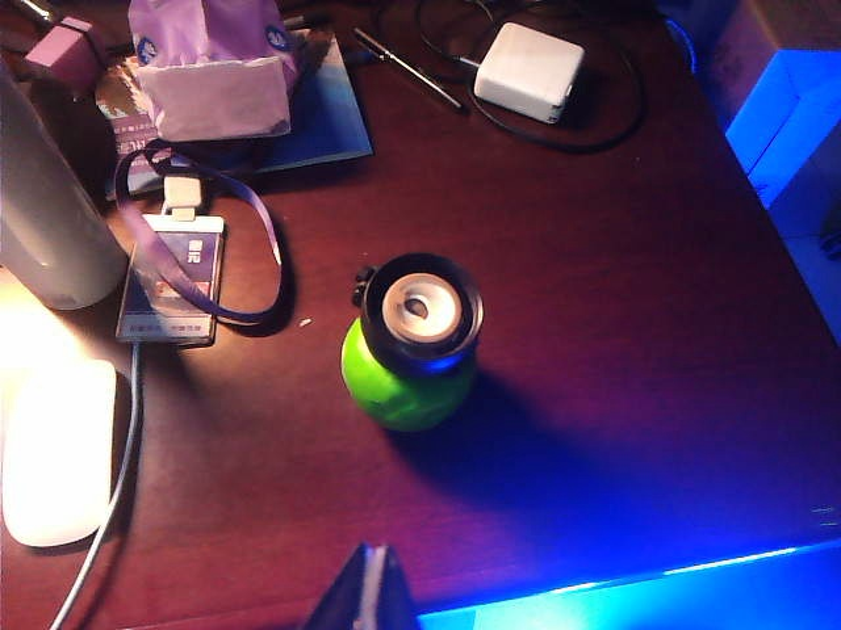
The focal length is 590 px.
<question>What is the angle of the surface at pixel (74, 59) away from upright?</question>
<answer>~16°</answer>
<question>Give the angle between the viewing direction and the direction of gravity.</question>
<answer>~30°</answer>
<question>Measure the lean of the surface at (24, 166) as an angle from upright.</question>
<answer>~3°</answer>
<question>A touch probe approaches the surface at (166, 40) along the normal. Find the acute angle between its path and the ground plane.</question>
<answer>~69°</answer>
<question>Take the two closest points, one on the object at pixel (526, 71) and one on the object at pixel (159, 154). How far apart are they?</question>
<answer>~8.3 inches</answer>
